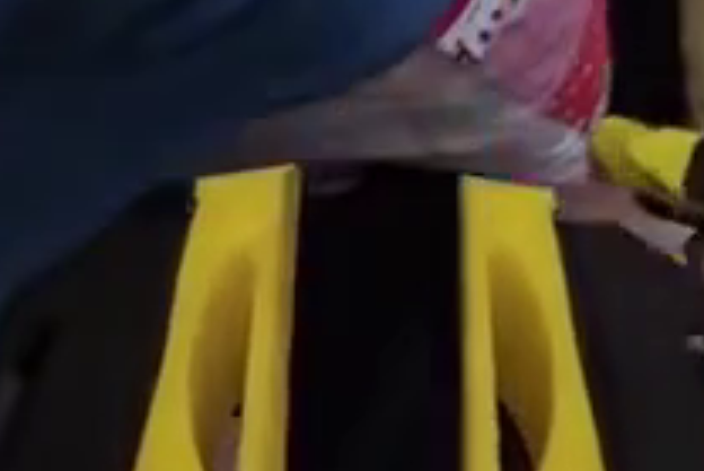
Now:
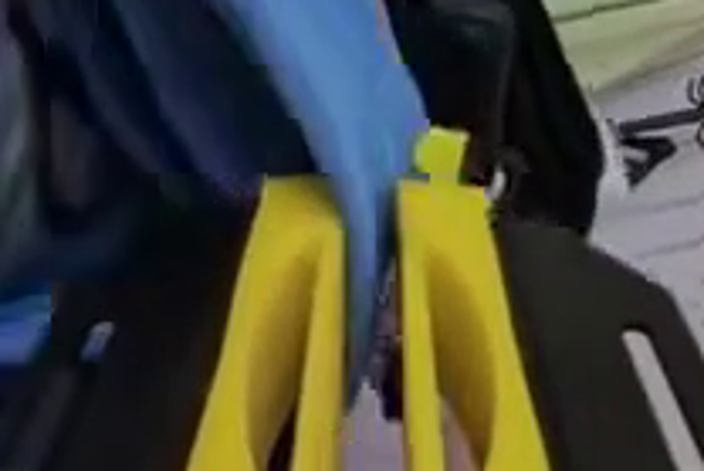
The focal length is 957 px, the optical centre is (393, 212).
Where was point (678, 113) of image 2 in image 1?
out of view
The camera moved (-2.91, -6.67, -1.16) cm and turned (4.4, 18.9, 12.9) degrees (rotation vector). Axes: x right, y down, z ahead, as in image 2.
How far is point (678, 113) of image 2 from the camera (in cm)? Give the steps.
Match in image 1: out of view, so can't triangulate
Estimated depth ≈ 238.4 cm
